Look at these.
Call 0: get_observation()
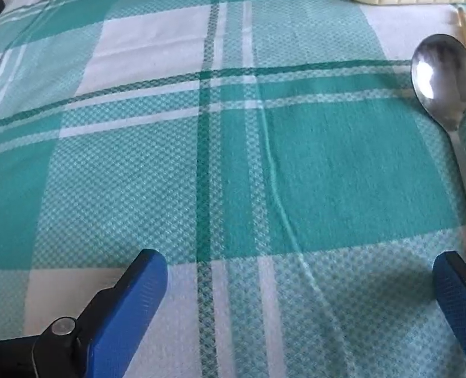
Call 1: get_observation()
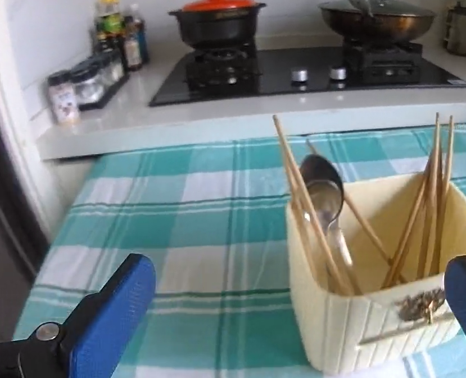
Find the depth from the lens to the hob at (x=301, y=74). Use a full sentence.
The hob at (x=301, y=74) lies at roughly 0.664m from the camera.

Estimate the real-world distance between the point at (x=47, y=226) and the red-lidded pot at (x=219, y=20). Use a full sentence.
Measured point to point, the point at (x=47, y=226) and the red-lidded pot at (x=219, y=20) are 0.570m apart.

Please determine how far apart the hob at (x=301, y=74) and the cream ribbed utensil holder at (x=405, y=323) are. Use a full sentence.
From the hob at (x=301, y=74) to the cream ribbed utensil holder at (x=405, y=323) it is 0.560m.

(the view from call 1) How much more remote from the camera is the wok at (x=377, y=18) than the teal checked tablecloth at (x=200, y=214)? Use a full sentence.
Seen from the camera, the wok at (x=377, y=18) lies further off than the teal checked tablecloth at (x=200, y=214) by about 0.157m.

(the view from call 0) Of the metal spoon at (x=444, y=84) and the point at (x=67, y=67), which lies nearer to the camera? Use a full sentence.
Comparing the metal spoon at (x=444, y=84) and the point at (x=67, y=67), the smaller distance from the camera belongs to the metal spoon at (x=444, y=84).

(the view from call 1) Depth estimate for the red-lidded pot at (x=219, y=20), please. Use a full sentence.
Measured from the camera, the red-lidded pot at (x=219, y=20) is 0.689m away.

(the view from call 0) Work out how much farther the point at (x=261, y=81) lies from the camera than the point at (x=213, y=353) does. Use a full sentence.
The point at (x=261, y=81) is farther from the camera than the point at (x=213, y=353) by 0.056m.

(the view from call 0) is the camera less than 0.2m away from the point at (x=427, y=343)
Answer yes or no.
yes

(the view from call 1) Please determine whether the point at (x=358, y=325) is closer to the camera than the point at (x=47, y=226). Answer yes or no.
yes

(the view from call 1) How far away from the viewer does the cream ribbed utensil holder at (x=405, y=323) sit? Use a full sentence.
In camera coordinates, the cream ribbed utensil holder at (x=405, y=323) has a depth of 0.214m.

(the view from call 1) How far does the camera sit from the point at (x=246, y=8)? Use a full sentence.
In camera coordinates, the point at (x=246, y=8) has a depth of 0.688m.

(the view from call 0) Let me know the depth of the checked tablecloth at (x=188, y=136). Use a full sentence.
Along the camera's viewing axis, the checked tablecloth at (x=188, y=136) is 0.144m out.

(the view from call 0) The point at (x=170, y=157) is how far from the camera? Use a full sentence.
The picture puts the point at (x=170, y=157) at a depth of 0.140m.

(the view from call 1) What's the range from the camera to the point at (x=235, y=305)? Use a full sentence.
In camera coordinates, the point at (x=235, y=305) has a depth of 0.336m.

